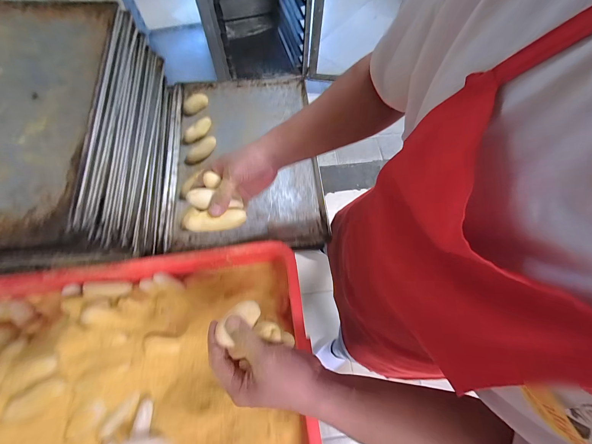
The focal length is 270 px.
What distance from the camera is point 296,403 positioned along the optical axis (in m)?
0.282

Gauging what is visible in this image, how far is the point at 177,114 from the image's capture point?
25.85 inches

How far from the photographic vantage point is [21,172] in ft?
1.149

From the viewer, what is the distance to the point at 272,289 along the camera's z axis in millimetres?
511

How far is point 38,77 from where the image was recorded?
0.412 meters

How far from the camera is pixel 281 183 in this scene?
59.3 cm

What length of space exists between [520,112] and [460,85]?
0.048 metres

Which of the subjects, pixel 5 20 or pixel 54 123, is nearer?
pixel 54 123

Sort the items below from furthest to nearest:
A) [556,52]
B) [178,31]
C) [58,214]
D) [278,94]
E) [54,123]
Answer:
[178,31]
[278,94]
[54,123]
[58,214]
[556,52]

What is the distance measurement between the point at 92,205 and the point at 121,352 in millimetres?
239

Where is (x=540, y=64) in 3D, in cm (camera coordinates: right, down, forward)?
(13.4, -8.7, 14.6)

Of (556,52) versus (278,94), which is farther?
(278,94)

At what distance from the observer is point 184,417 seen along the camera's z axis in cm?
38.2

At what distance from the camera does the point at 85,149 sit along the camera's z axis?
14.58 inches

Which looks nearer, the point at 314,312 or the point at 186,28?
the point at 314,312

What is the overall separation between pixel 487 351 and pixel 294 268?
0.308m

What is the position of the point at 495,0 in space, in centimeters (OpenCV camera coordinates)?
(12.4, -13.7, 16.5)

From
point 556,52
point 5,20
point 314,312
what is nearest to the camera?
point 556,52

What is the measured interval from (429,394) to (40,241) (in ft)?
1.618

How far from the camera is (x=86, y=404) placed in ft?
1.248

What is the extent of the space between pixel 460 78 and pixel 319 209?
388mm

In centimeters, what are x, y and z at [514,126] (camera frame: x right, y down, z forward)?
(13.1, -5.7, 15.9)

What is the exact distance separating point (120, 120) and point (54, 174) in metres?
0.153
